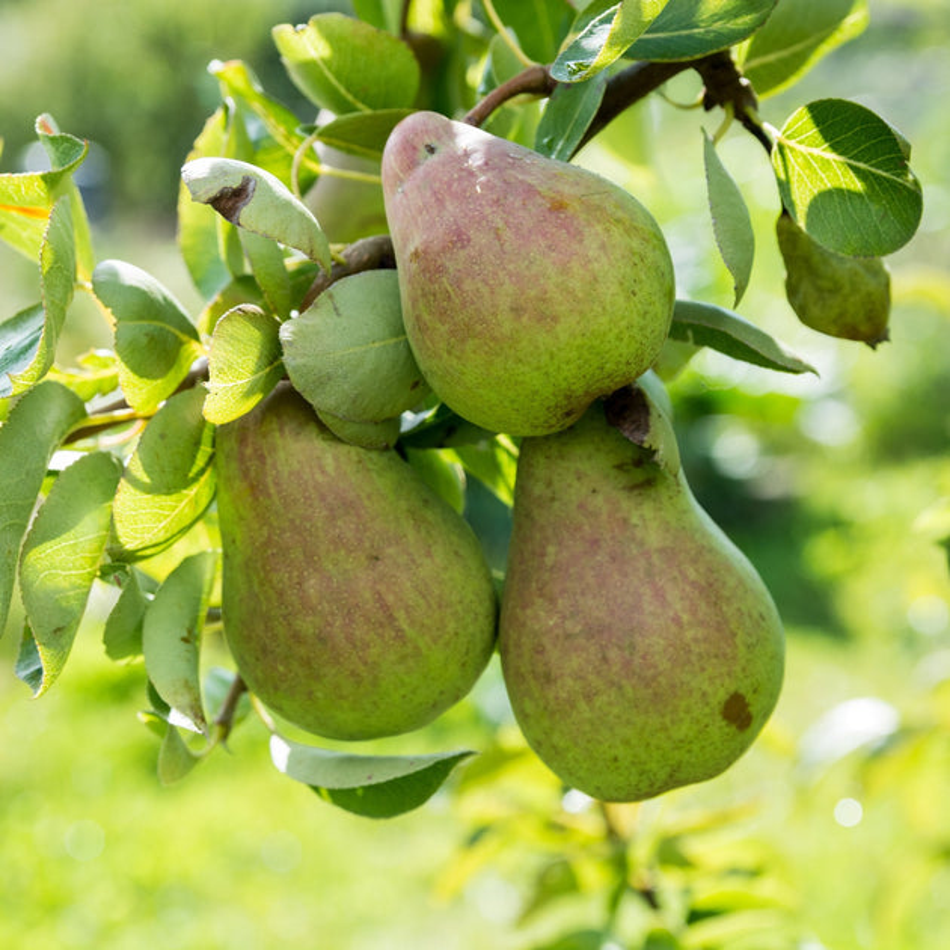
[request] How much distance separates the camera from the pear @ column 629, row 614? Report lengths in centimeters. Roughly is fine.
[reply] 48 cm
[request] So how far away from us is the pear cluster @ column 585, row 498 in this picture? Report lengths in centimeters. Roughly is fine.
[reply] 50 cm
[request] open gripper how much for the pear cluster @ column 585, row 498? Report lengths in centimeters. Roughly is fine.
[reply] 12 cm
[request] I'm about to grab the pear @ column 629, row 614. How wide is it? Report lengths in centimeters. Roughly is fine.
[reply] 7 cm
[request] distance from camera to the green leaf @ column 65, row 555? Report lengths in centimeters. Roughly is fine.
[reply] 46 cm
